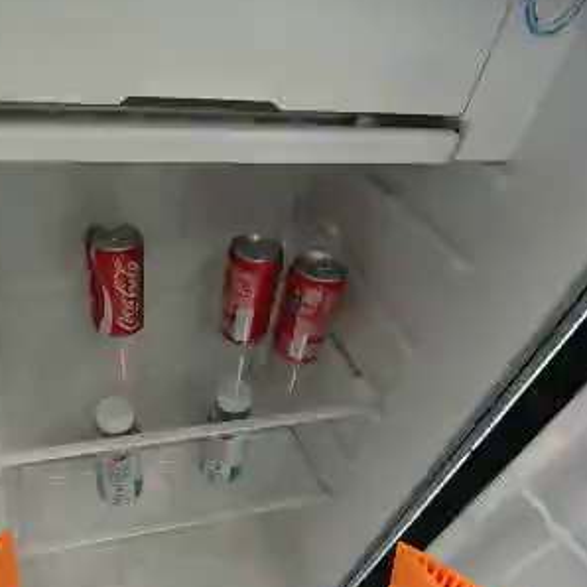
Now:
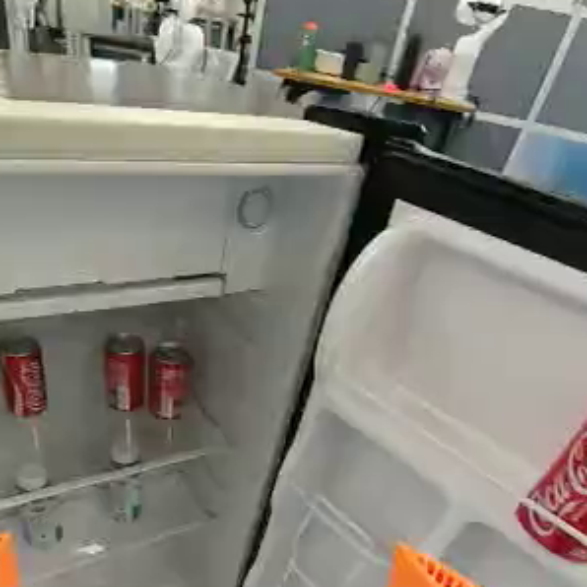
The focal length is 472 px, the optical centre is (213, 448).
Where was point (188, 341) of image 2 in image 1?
[343, 254]
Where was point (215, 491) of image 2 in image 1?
[340, 461]
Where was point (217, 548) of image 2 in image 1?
[327, 530]
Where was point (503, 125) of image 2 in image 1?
out of view
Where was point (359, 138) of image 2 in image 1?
out of view
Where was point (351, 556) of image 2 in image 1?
out of view
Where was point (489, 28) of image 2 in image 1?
out of view
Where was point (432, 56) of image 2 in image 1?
out of view
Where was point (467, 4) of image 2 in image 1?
out of view
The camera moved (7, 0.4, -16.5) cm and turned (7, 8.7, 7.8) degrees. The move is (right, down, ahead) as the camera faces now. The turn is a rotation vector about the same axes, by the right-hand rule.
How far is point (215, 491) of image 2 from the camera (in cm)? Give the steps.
Match in image 1: (340, 461)
Lens distortion: small
Without the rotation = (340, 461) rotated by (-7, -8.7, -7.8) degrees = (271, 506)
Disparity in x = 271 − 215 = 56 px
Pixels from centre = 271 − 213 = 58 px
Depth = (focal length × move right − pixels from centre × move ahead) ÷ disparity = (472 × 7 − 58 × (-16.5)) ÷ 56 = (3304 − (-957)) ÷ 56 = 4261 ÷ 56 = 76.1 cm
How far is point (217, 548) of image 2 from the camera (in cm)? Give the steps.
Match in image 1: (327, 530)
Lens distortion: small
Without the rotation = (327, 530) rotated by (-7, -8.7, -7.8) degrees = (269, 576)
Disparity in x = 269 − 217 = 52 px
Pixels from centre = 269 − 213 = 56 px
Depth = (focal length × move right − pixels from centre × move ahead) ÷ disparity = (472 × 7 − 56 × (-16.5)) ÷ 52 = (3304 − (-924)) ÷ 52 = 4228 ÷ 52 = 81.3 cm
